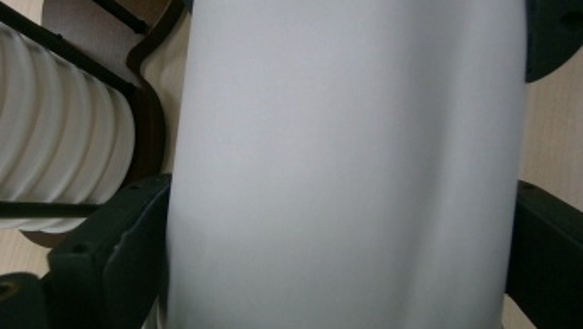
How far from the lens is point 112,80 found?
18.2 cm

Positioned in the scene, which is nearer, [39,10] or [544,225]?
[544,225]

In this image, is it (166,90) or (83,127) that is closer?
(83,127)

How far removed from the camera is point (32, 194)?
0.146 m

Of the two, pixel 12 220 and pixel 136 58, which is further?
pixel 136 58

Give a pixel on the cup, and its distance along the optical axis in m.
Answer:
[337,177], 0.048 m

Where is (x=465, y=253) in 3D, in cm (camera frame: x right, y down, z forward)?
(2.5, 1.3, 5.2)

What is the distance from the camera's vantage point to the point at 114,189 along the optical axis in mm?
178

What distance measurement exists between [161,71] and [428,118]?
0.189 m

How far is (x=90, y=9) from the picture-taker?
8.71 inches

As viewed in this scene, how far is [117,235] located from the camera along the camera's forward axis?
62 millimetres

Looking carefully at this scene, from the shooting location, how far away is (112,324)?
0.059 meters

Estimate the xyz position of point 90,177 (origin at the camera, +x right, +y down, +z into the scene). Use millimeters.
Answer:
(-90, 6, 164)

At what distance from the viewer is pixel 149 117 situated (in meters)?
0.186

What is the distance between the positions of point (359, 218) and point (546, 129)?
122mm

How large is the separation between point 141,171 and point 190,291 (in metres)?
0.135

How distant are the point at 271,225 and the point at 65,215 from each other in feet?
0.464

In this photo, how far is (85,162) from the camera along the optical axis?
16.0 centimetres
